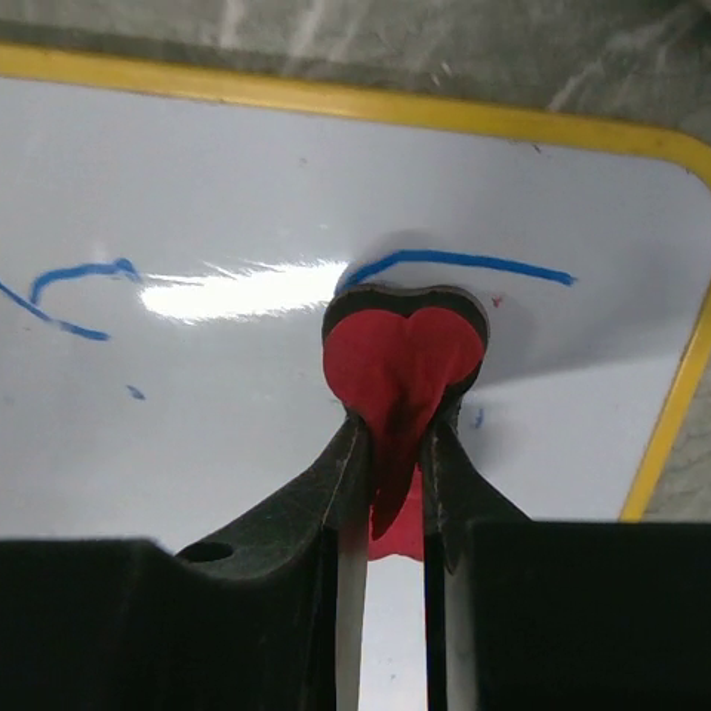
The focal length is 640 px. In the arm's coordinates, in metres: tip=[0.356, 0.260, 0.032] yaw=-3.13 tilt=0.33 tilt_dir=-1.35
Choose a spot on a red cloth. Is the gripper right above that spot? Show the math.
Red cloth: pixel (396, 356)
Spot straight below the gripper: (411, 384)
Offset right in the picture ≈ 0.000 m
Offset up in the picture ≈ 0.026 m
Picture right, in the arm's axes = (cos(yaw), sin(yaw)) = (cos(-3.13), sin(-3.13)) = (-1.000, -0.012)
Picture up, in the arm's axes = (-sin(yaw), cos(yaw)) = (0.012, -1.000)
Move = offset right × picture right + offset up × picture up = 0.000 × (-1.000, -0.012) + 0.026 × (0.012, -1.000) = (0.000, -0.026) m
Goal = tip + move = (0.356, 0.260) + (0.000, -0.026) = (0.356, 0.234) m
Length of the move = √(0.000² + (-0.026)²) = 0.026 m
Lined up (within 0.02 m)? 0.026 ≥ 0.02, so no
